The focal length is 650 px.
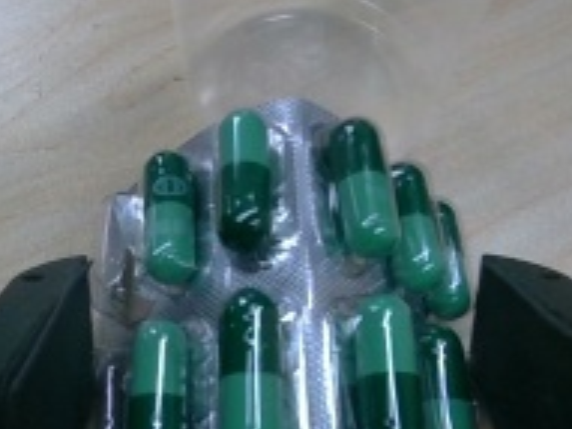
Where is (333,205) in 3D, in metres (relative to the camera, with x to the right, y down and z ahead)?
(0.006, -0.001, 0.093)

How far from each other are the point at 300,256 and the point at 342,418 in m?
0.022

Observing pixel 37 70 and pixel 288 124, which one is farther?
pixel 37 70

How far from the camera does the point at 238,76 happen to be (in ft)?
0.456

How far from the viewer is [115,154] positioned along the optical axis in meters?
0.126

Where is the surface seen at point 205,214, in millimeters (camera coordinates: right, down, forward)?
(-12, 0, 94)

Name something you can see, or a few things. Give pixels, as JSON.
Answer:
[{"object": "clear plastic cup", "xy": [303, 43]}]

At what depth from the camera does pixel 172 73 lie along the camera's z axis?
138mm

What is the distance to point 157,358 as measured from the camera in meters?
0.081

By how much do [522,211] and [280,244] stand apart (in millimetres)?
59

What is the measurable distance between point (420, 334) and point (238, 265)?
0.086ft

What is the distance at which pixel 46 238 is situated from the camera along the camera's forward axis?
116 mm

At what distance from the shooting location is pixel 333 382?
80mm

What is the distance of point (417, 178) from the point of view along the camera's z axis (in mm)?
99

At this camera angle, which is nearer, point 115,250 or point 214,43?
point 115,250

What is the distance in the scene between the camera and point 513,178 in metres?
0.130
